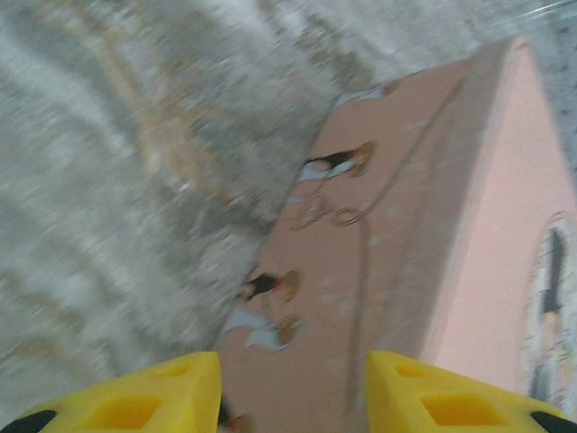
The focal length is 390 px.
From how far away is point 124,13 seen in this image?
12.9cm

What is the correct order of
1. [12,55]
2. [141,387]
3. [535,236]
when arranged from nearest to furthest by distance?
[141,387]
[12,55]
[535,236]

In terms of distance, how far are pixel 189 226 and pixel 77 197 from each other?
0.130 feet

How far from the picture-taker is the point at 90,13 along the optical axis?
121mm

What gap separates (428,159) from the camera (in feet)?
0.451

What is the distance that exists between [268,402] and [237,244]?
0.063 m

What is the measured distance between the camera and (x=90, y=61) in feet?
0.398

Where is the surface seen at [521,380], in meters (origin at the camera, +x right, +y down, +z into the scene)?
(0.086, 0.061, 0.145)

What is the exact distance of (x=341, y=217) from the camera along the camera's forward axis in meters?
0.147

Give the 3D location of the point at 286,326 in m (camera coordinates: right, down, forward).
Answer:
(-0.001, 0.037, 0.133)

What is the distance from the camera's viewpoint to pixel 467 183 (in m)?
0.122

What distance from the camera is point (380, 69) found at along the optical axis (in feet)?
0.767

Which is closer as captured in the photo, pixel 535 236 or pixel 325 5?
pixel 535 236

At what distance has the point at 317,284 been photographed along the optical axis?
0.135 metres

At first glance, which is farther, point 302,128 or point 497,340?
point 302,128

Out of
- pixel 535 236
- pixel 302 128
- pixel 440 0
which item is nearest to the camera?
pixel 535 236

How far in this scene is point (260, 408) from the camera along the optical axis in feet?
0.394

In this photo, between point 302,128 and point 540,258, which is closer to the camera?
point 540,258

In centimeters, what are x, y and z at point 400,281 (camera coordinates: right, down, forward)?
(3.3, 1.9, 11.5)

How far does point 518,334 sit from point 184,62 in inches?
6.16

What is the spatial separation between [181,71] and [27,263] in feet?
0.270

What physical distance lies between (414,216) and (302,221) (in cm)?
4.9

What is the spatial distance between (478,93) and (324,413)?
118 mm
